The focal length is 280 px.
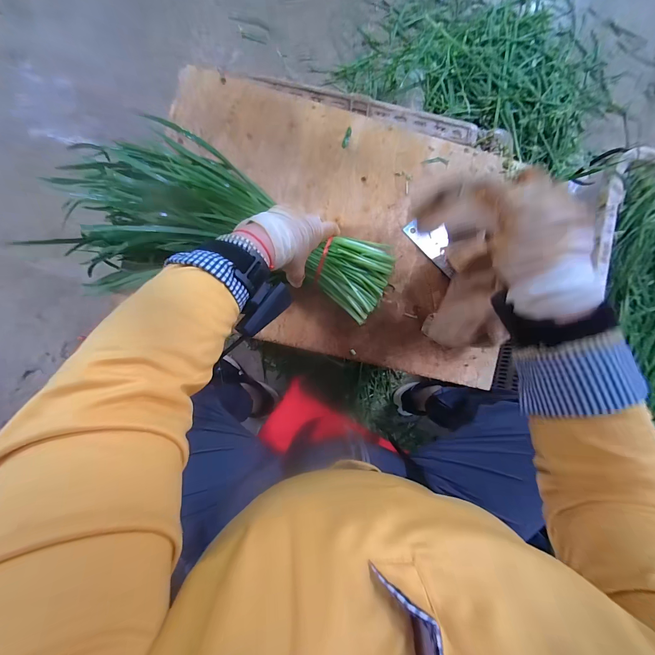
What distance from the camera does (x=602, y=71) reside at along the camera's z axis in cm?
92.2

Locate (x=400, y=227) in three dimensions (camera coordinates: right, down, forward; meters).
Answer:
(0.122, -0.166, 0.468)

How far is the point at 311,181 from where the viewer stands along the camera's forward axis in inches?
18.23

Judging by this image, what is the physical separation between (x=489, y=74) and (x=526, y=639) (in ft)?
2.94

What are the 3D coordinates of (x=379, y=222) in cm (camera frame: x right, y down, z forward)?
(8.6, -17.4, 46.6)

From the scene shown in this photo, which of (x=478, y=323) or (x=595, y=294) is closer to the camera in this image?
(x=595, y=294)

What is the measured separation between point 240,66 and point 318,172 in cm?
67.5

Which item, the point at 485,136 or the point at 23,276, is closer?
the point at 485,136

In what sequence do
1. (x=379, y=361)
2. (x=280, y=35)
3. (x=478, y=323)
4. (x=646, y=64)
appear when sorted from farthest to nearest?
(x=646, y=64) > (x=280, y=35) > (x=379, y=361) > (x=478, y=323)

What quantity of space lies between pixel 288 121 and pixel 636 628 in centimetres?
63.2

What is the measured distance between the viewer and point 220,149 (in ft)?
1.48

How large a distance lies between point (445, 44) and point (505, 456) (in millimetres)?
888

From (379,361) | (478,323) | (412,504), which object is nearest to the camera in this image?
(412,504)

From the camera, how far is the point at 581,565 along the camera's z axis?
216 mm

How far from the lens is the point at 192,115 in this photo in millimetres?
456

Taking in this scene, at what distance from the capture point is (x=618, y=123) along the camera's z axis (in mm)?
952

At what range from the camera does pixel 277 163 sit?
461 mm

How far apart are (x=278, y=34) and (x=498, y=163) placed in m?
0.82

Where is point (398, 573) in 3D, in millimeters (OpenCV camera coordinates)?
(41, 144, 165)

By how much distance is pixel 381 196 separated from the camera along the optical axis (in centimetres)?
47.0

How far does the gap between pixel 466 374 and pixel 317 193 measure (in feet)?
1.27

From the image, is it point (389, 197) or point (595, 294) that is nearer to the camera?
point (595, 294)

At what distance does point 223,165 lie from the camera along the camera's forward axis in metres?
0.45
